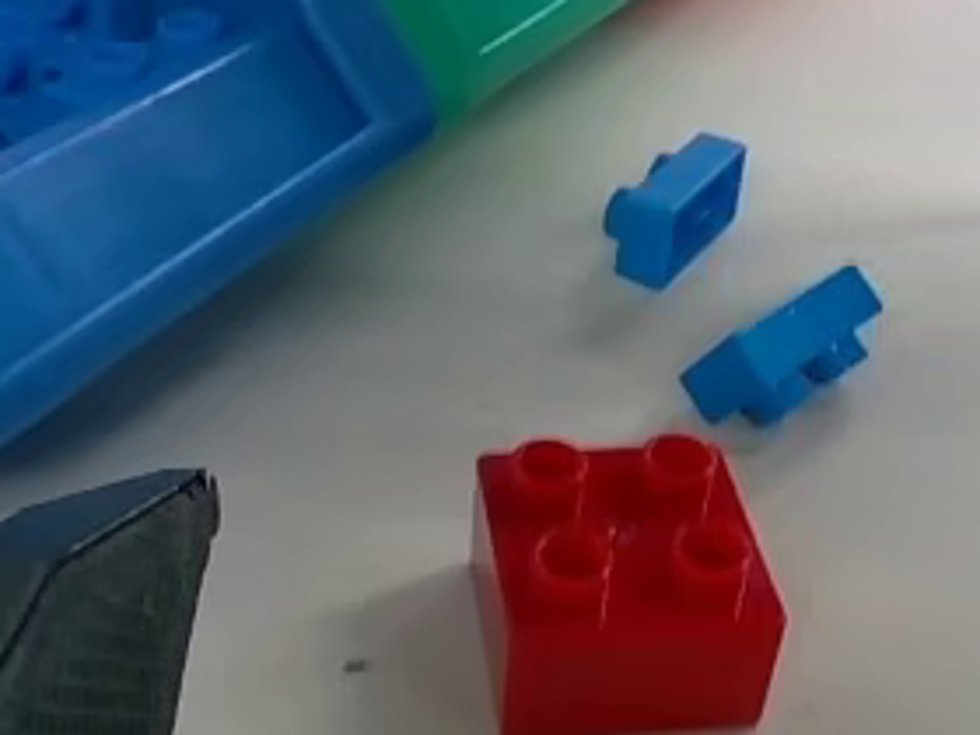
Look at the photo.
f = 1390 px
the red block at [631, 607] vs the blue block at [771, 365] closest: red block
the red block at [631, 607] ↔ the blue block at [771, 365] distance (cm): 5.9
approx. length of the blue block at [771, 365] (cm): 3.3
